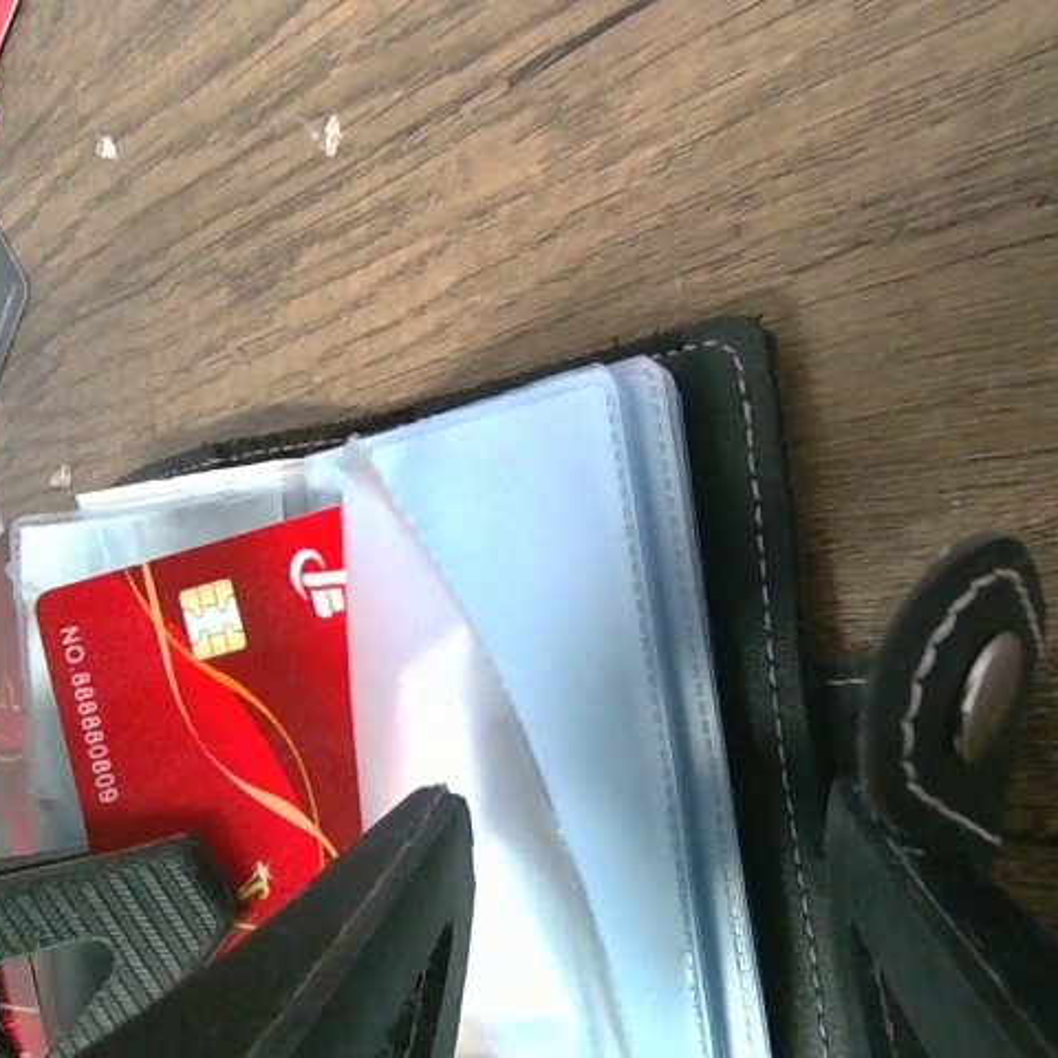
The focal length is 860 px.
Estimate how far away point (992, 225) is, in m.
0.086
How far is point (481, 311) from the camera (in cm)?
12.5
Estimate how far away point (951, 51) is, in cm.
8.8
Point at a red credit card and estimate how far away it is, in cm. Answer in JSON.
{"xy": [201, 677], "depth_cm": 12.5}
